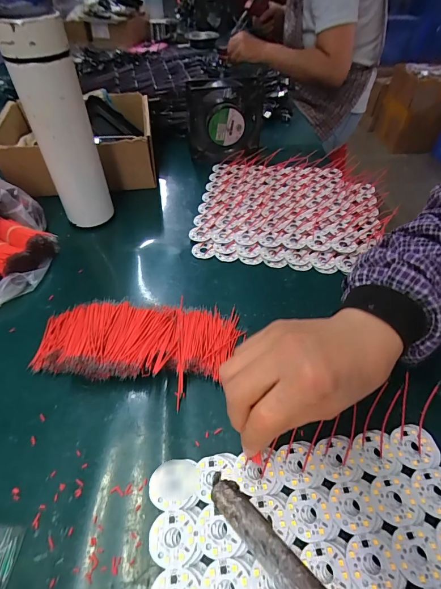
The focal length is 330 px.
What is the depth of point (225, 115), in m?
0.539
